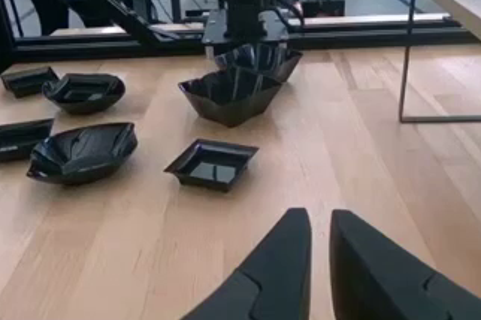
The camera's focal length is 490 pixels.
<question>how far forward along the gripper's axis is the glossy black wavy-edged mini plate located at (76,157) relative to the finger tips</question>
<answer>0.302 meters.</answer>
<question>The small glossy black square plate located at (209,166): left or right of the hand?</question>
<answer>Left.</answer>
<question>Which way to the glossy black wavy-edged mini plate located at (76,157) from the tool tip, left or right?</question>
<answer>Left.</answer>
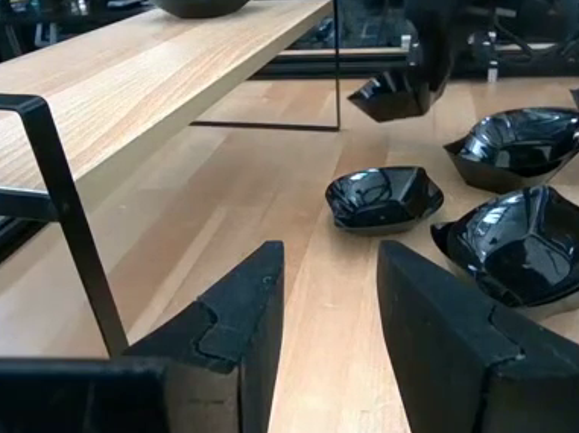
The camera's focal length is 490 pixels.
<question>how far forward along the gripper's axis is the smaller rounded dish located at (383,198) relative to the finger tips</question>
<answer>0.255 meters.</answer>
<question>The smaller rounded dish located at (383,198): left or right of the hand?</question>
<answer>Right.</answer>
